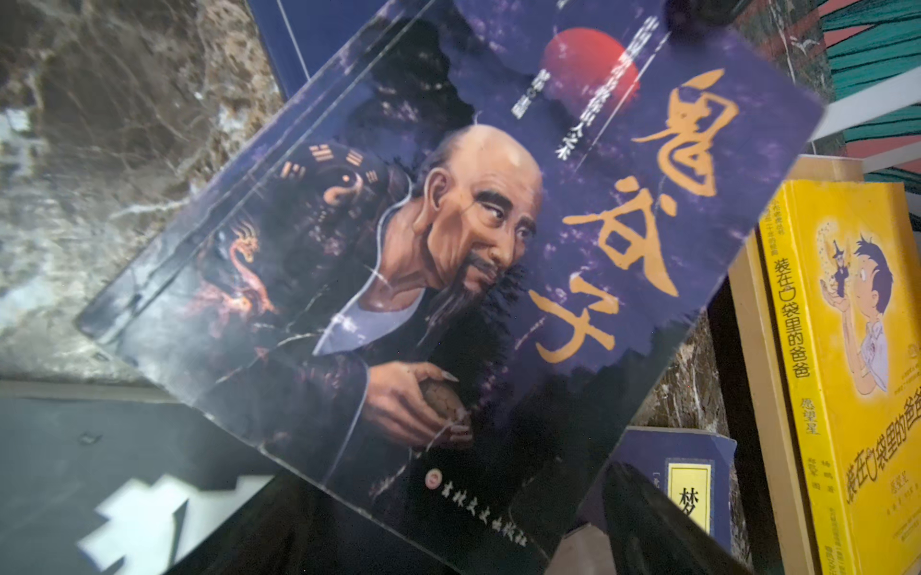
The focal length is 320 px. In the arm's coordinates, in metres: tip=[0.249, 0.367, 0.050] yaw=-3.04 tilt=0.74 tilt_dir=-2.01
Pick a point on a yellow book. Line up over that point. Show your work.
Yellow book: pixel (823, 228)
Going straight down, the gripper lands at: (452, 483)
Offset right in the image ≈ 0.219 m
Offset up in the image ≈ 0.099 m
Image right, in the arm's axes = (cos(yaw), sin(yaw)) = (cos(-3.04), sin(-3.04)) = (-0.995, -0.101)
Image up, in the arm's axes = (-sin(yaw), cos(yaw)) = (0.101, -0.995)
Move = offset right × image right + offset up × image up = 0.219 × (-0.995, -0.101) + 0.099 × (0.101, -0.995) = (-0.208, -0.121) m
Goal = tip + move = (0.249, 0.367) + (-0.208, -0.121) = (0.041, 0.246) m
Distance to move = √((-0.208)² + (-0.121)²) = 0.241 m
Lined up before the move (within 0.02 m)? 0.241 ≥ 0.02, so no
